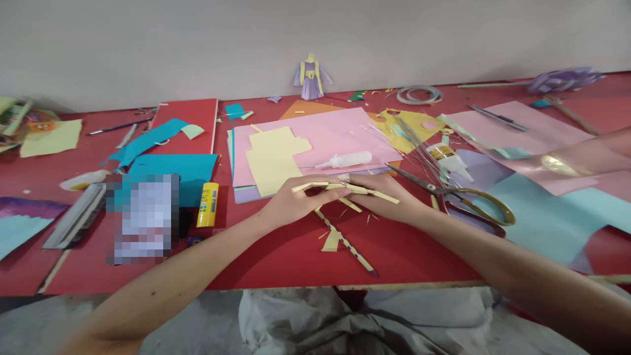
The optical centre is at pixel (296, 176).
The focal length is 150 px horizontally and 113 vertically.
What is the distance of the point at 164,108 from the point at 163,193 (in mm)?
336

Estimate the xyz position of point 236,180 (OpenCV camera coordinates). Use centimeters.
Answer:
(-11.4, 1.1, 29.6)

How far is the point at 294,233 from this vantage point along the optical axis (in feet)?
0.79

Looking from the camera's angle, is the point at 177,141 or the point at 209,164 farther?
the point at 177,141

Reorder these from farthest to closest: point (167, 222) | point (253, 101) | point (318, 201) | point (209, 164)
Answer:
point (253, 101)
point (209, 164)
point (167, 222)
point (318, 201)

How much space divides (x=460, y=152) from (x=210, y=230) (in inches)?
19.80

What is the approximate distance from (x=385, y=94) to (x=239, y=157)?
43.5cm

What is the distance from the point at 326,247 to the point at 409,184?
206mm

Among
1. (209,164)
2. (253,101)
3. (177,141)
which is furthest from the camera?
(253,101)

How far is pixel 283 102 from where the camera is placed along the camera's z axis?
41.6 centimetres

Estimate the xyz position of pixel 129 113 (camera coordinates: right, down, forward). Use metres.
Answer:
(-0.473, -0.235, 0.439)

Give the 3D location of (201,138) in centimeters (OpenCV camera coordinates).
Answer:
(-21.8, -11.3, 35.5)

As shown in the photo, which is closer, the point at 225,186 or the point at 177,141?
the point at 225,186

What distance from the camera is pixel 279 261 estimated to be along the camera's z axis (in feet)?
0.73

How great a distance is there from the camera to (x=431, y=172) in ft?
0.94

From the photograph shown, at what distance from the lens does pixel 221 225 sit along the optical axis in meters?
0.26

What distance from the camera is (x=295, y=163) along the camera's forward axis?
1.007ft

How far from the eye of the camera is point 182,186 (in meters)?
0.29

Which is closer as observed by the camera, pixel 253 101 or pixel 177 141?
pixel 177 141

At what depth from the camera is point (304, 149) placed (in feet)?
1.05

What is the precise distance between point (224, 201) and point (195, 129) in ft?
0.81

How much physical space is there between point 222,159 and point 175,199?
0.13 meters

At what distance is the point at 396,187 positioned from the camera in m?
0.20
